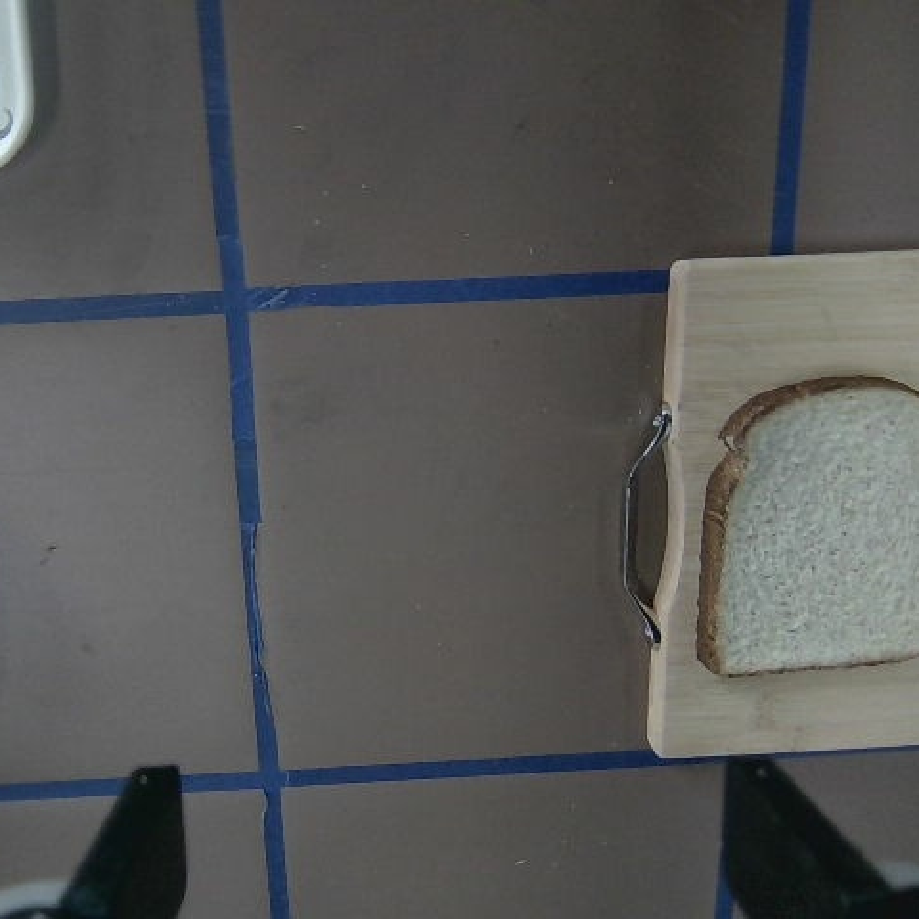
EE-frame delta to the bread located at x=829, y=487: right 0.183 m, up 0.020 m, forward 0.232 m
